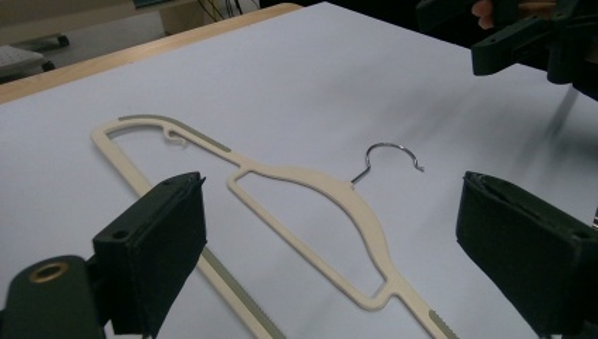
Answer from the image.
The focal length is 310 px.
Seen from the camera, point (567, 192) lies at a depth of 10.4 in.
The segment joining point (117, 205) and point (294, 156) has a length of 5.9 in.
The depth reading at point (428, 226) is 9.2 in.
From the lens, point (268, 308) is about 7.4 in away.
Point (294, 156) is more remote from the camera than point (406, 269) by 3.0 in.
